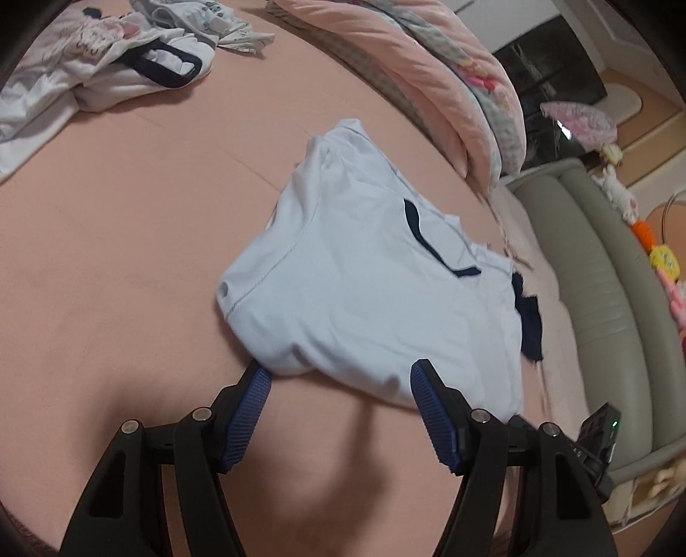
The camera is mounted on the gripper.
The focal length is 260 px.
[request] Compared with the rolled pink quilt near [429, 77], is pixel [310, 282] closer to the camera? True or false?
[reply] true
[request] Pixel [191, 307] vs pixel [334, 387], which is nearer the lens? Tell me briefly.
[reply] pixel [191, 307]
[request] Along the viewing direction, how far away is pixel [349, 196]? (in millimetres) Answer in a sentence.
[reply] The camera is 212 millimeters from pixel [349, 196].
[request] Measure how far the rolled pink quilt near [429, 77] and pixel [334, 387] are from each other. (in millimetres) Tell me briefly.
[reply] Looks like 674 millimeters.
